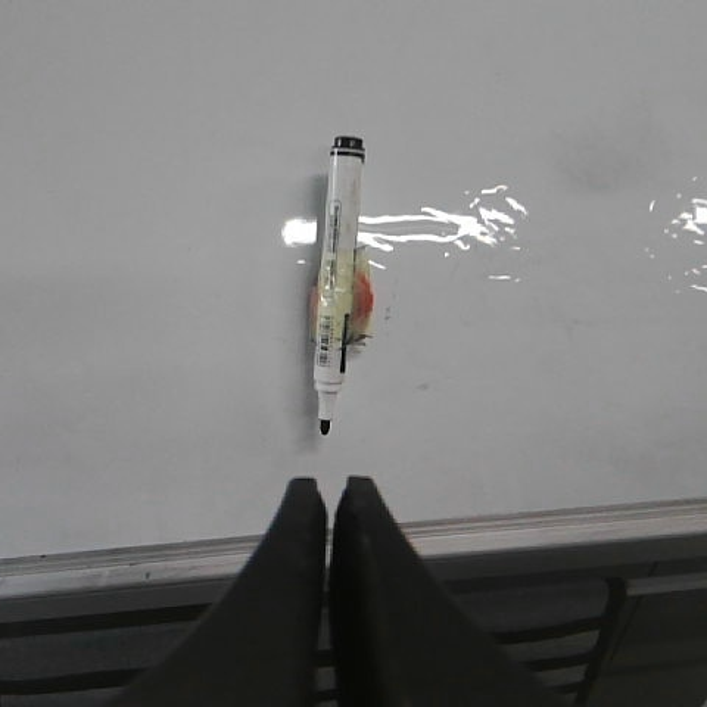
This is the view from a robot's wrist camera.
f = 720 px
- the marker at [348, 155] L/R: Right.
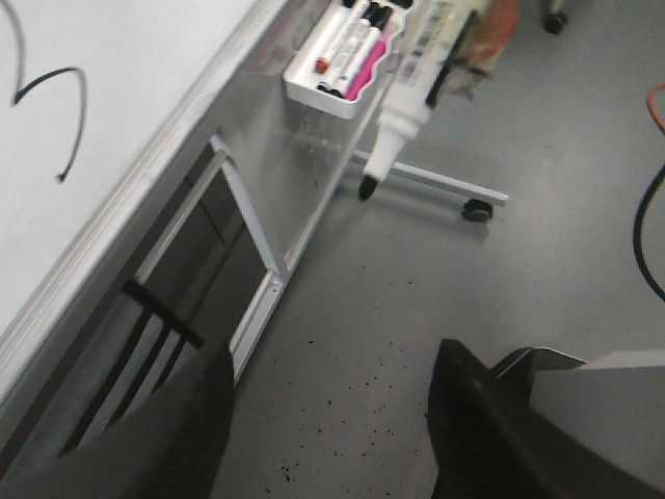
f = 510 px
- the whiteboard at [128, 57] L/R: Left.
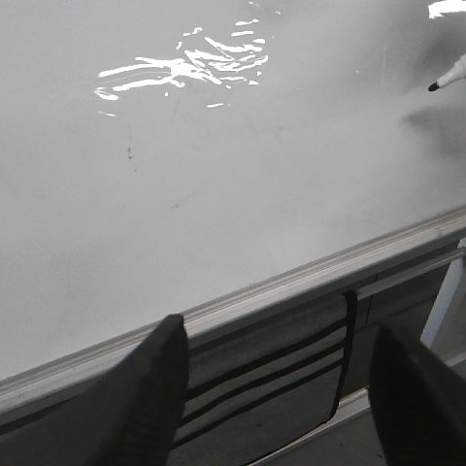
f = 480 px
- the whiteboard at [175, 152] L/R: Left.
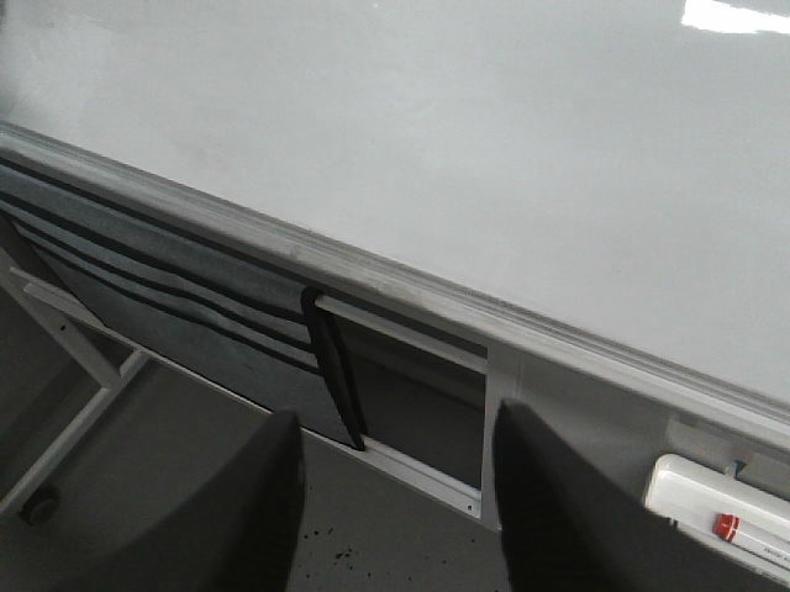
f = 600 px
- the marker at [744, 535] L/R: Right.
